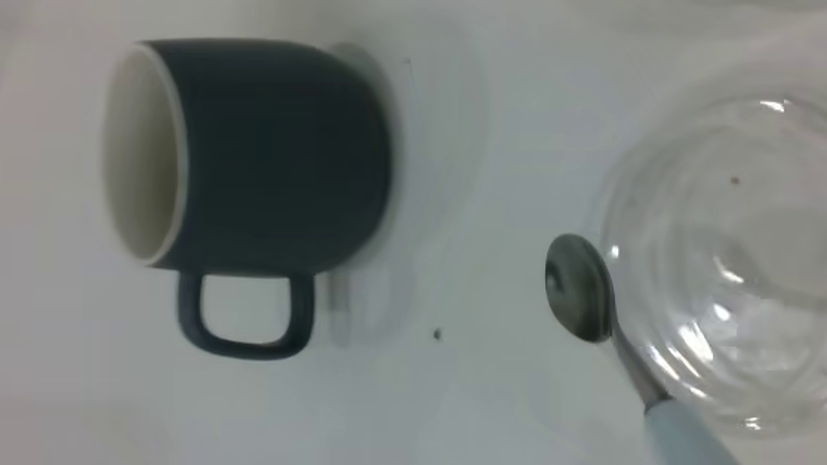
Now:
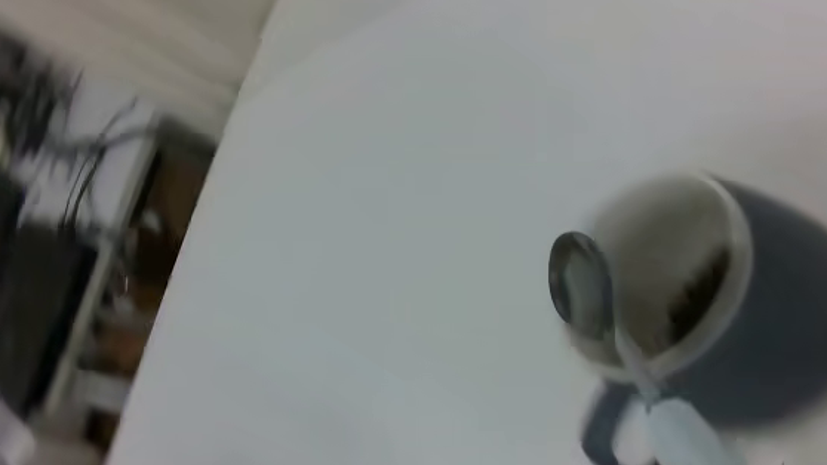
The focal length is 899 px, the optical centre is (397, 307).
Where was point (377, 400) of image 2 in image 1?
[135, 386]
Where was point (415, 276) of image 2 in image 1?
[123, 259]
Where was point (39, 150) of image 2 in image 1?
out of view
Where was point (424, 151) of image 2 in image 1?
[93, 143]
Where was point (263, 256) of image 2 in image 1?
[26, 303]
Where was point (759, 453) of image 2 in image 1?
[364, 282]
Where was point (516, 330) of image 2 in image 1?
hidden
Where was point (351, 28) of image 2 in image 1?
[16, 59]
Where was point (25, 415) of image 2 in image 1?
out of view
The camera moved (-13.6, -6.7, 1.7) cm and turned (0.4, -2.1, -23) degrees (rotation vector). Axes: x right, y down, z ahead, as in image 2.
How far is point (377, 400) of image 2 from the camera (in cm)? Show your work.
In image 1: (135, 386)
Lens distortion: small
Without the rotation = (135, 386) rotated by (-0.4, 2.1, 23) degrees = (158, 290)
Shift in x = 158 - 377 = -219 px
Pixels from centre = 158 - 397 = -239 px
Depth = (focal length * move right - pixels from centre * move ahead) / shift = (899 * (-13.6) - (-239) * 1.7) / (-219) = (-12226.4 - (-406.3)) / (-219) = -11820.1 / (-219) = 54.0 cm
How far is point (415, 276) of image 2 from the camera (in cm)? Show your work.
In image 1: (123, 259)
Lens distortion: small
Without the rotation = (123, 259) rotated by (-0.4, 2.1, 23) degrees = (197, 170)
Shift in x = 197 - 415 = -218 px
Pixels from centre = 197 - 397 = -200 px
Depth = (focal length * move right - pixels from centre * move ahead) / shift = (899 * (-13.6) - (-200) * 1.7) / (-218) = (-12226.4 - (-340)) / (-218) = -11886.4 / (-218) = 54.5 cm
